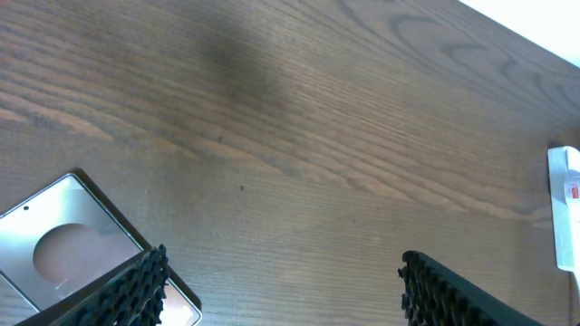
[request] you're the gripper. is the phone located at (67, 241) less than 500 millimetres from your fingertips? (yes/no)
[reply] yes
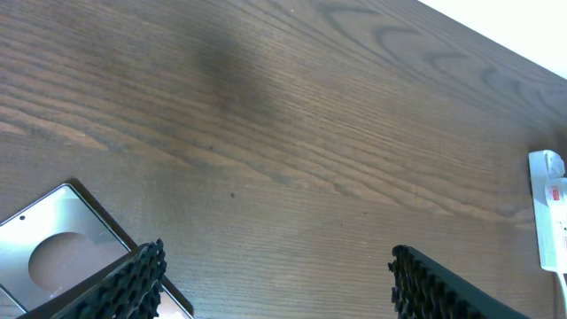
[request] you're the gripper. is the phone located at (64, 239) less than 130 millimetres from your fingertips? (yes/no)
[reply] no
